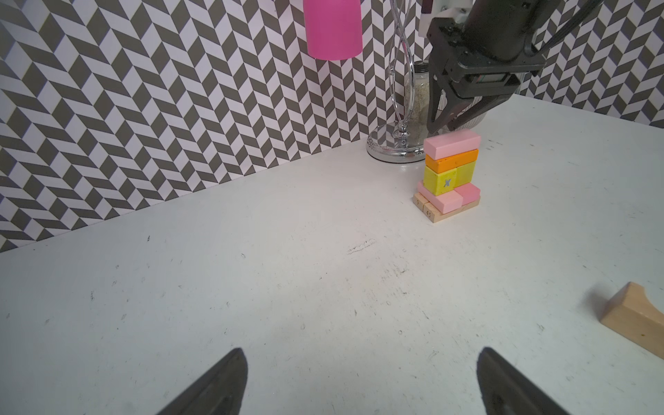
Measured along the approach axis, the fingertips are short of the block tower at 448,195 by 23.1 cm.
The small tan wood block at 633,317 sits 23.4 cm from the gripper's fingertips.
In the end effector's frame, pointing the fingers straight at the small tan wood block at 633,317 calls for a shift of 21.8 cm to the right and 5.2 cm down.
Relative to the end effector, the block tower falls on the right.
